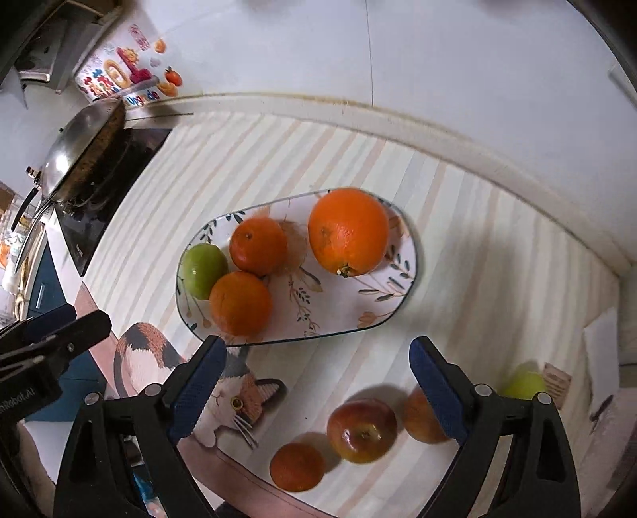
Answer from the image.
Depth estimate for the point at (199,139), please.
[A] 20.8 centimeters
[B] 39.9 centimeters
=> B
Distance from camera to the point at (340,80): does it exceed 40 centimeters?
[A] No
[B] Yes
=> A
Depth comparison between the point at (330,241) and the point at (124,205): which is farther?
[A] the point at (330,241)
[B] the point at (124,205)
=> B
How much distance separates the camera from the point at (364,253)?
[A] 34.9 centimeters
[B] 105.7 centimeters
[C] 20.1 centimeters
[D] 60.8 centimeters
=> C
